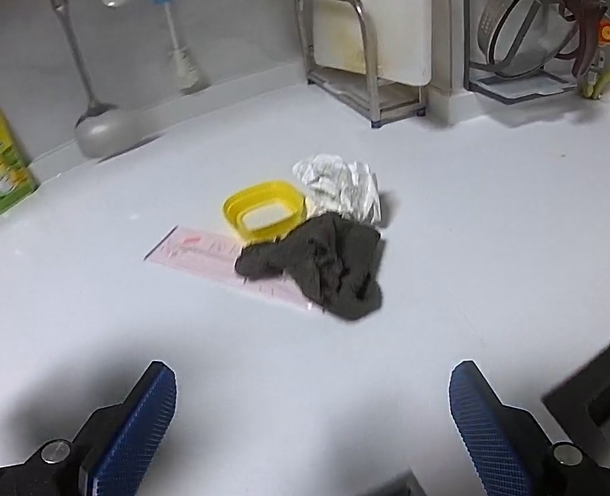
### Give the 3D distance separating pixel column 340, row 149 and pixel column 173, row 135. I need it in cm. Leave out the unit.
27.1

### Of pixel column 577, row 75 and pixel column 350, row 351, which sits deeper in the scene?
pixel column 577, row 75

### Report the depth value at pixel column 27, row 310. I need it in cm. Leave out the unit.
35.2

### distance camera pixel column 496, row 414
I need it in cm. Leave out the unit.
8.3

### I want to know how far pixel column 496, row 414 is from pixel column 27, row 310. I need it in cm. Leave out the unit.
42.9

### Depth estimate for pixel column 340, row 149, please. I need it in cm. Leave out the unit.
47.2

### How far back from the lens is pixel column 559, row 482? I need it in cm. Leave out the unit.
6.0

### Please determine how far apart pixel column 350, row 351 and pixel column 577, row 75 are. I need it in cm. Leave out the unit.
40.4

